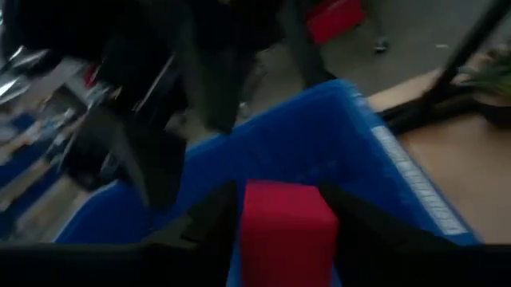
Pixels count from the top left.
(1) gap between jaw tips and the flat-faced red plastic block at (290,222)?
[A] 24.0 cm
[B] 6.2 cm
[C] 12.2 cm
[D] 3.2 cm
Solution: [D] 3.2 cm
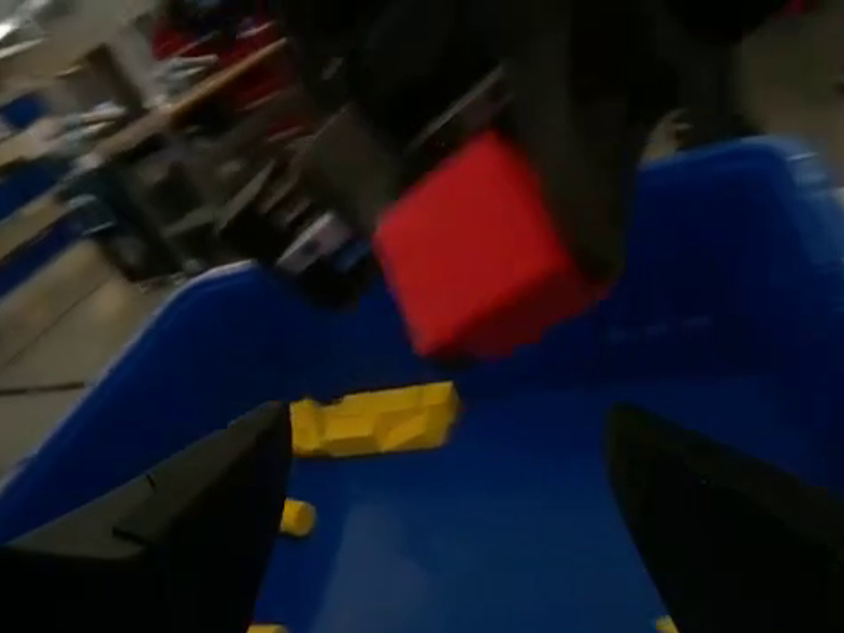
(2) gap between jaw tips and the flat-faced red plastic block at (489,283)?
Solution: 2.8 cm
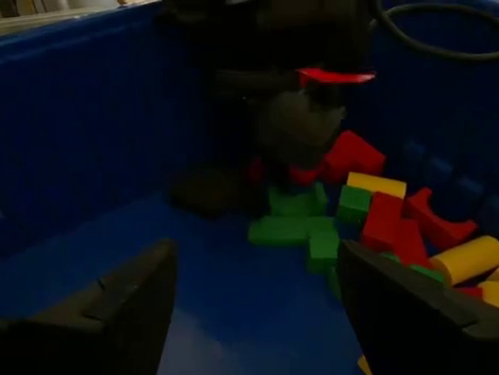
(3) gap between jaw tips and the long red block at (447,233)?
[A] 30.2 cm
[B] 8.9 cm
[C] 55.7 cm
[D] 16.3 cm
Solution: [A] 30.2 cm
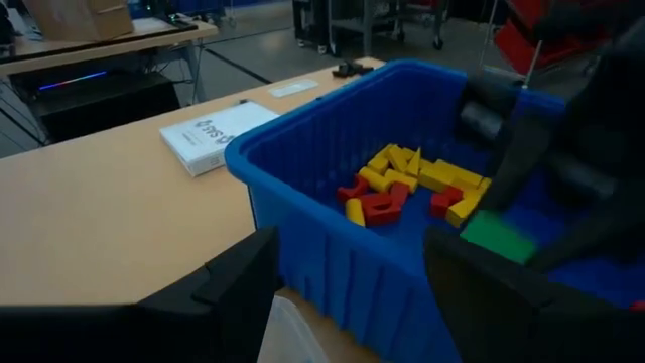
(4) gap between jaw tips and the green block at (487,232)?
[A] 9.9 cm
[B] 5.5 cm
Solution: [A] 9.9 cm
